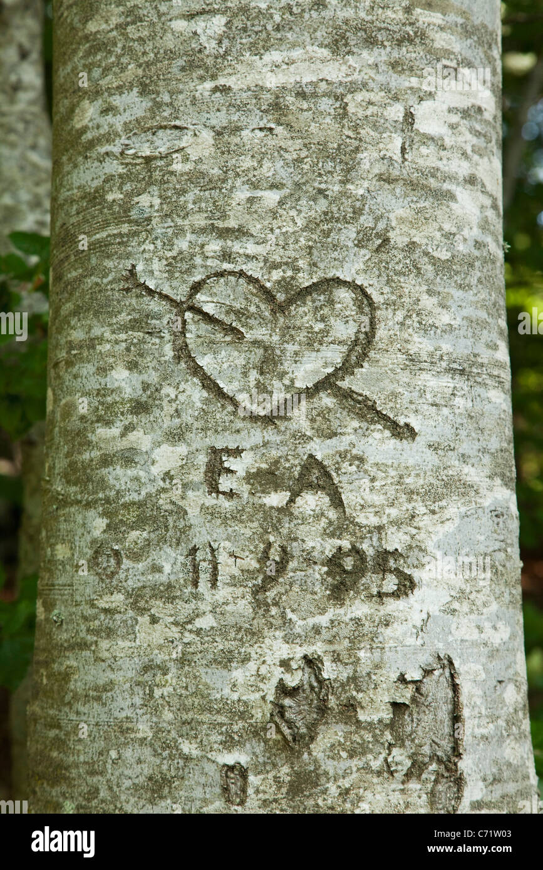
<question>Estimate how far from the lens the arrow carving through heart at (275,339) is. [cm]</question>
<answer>60.6</answer>
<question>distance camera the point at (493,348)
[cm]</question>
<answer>65.6</answer>
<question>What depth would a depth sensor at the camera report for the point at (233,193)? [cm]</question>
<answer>61.5</answer>
